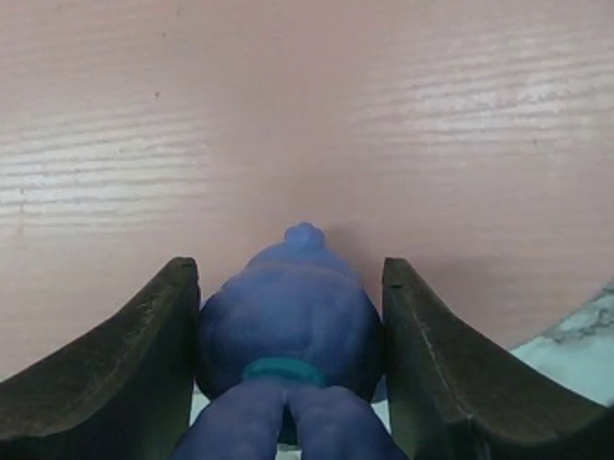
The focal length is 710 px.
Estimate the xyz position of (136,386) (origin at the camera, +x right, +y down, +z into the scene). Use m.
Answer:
(-0.021, 0.019, 0.089)

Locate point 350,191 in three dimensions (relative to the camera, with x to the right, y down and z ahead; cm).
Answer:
(1.1, -1.0, 17.5)

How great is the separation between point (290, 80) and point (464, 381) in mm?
112

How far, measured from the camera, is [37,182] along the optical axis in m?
0.187

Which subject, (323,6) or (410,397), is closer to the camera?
(410,397)

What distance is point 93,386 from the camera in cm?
8.3

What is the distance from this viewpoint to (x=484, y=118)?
17.0 cm

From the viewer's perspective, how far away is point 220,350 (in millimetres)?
126

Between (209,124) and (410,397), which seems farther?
(209,124)

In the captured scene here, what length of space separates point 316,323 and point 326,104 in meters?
0.068

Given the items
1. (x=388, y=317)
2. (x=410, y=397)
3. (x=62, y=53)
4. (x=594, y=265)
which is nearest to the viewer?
(x=410, y=397)

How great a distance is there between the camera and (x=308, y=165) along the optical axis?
0.176 m

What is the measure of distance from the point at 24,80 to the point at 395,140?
0.100 metres

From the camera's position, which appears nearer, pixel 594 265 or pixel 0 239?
pixel 594 265

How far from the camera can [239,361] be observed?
12.5 cm

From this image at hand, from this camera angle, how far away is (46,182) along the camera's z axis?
0.613ft

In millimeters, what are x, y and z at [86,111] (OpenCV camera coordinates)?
(-58, -31, 185)

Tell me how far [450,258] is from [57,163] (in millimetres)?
104

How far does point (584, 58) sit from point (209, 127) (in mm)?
94

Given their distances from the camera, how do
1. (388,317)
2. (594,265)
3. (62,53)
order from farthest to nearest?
1. (62,53)
2. (594,265)
3. (388,317)

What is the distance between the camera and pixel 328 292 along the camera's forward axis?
5.17 inches

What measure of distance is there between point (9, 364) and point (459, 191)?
123 mm

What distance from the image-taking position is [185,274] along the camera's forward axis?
0.131 metres
